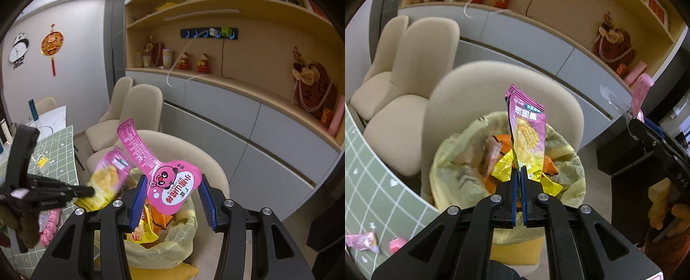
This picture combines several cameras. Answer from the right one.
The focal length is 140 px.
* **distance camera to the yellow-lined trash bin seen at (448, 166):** 7.2 inches
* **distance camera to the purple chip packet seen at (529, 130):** 5.8 inches
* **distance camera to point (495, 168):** 8.5 inches
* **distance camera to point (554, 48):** 18.7 inches
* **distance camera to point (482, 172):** 8.0 inches
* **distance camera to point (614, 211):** 48.6 inches
